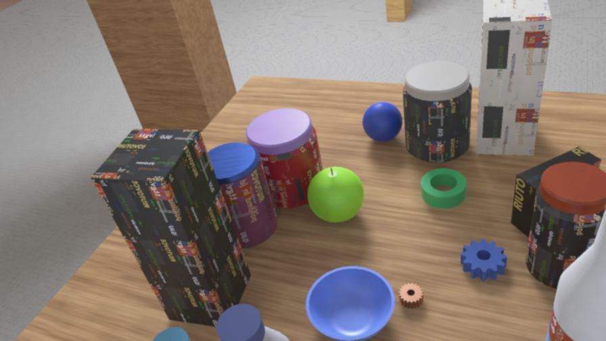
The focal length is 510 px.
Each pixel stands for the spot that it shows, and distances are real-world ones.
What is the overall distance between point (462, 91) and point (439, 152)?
8.6cm

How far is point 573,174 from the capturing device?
1.490 ft

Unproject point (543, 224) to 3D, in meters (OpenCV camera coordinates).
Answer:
(0.219, 0.049, 0.464)

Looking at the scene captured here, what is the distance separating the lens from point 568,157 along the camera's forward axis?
1.769 feet

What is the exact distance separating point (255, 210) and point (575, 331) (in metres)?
0.35

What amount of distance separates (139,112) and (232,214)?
1782 millimetres

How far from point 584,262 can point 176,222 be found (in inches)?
12.14

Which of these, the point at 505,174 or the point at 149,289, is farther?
the point at 505,174

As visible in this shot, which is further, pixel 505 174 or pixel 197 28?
pixel 197 28

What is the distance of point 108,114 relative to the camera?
277.0 centimetres

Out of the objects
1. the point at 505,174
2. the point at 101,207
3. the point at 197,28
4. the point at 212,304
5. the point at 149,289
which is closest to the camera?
the point at 212,304

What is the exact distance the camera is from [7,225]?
7.047 ft

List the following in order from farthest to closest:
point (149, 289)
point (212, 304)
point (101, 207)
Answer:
point (101, 207) > point (149, 289) > point (212, 304)

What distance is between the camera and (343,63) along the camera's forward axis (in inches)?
109.23

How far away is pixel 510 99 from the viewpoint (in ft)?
2.02

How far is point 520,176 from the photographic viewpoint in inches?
20.85

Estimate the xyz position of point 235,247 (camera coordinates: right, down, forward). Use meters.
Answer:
(-0.071, 0.081, 0.540)

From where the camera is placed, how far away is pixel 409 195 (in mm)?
641

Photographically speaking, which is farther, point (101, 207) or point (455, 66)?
point (101, 207)

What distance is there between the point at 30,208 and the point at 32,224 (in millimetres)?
125

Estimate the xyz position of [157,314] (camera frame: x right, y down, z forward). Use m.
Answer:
(-0.160, 0.159, 0.561)

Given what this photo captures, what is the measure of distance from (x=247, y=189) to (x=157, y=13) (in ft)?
4.81

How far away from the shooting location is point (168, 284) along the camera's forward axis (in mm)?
505
